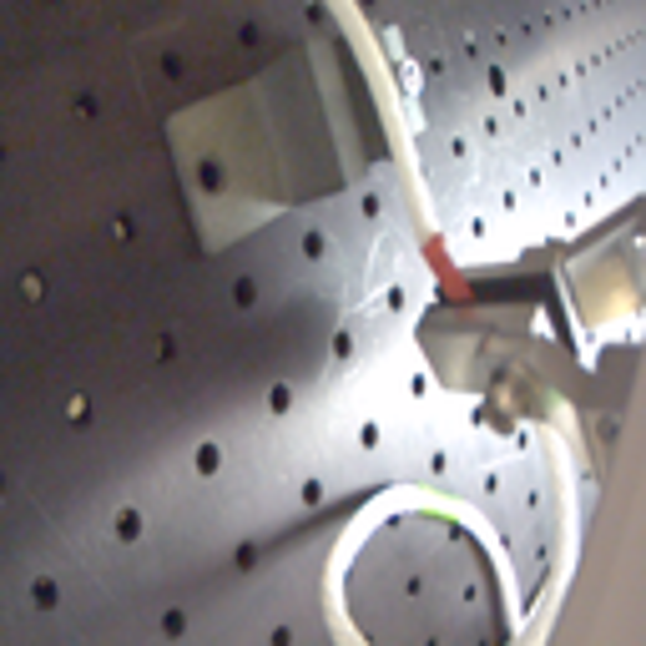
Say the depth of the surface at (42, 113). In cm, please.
10.3 centimeters.
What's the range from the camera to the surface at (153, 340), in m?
0.120 meters.
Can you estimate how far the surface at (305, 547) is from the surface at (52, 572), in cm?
7.0 centimeters.
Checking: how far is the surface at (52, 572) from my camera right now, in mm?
105 millimeters.
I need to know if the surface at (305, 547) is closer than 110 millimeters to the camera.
No.
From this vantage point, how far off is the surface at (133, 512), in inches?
4.7 inches.
